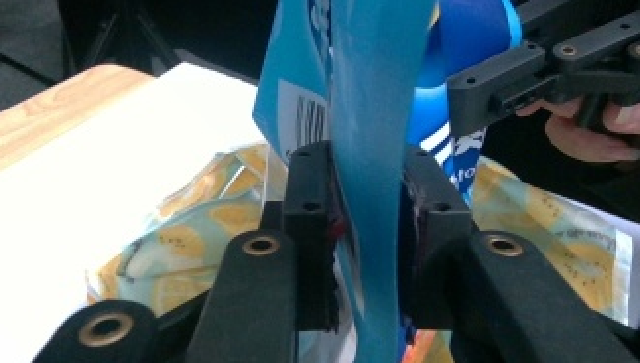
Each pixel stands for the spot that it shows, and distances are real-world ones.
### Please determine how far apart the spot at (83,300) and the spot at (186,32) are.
About 1.401 meters.

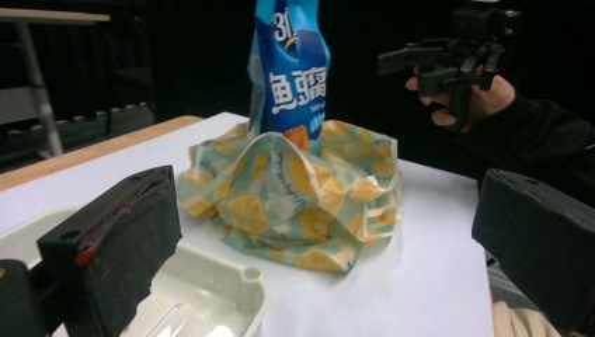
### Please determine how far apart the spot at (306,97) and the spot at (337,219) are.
About 0.143 meters.

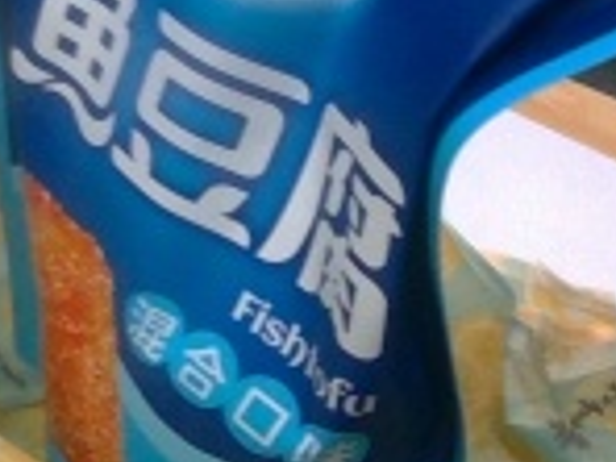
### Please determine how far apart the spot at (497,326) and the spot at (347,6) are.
About 0.150 meters.

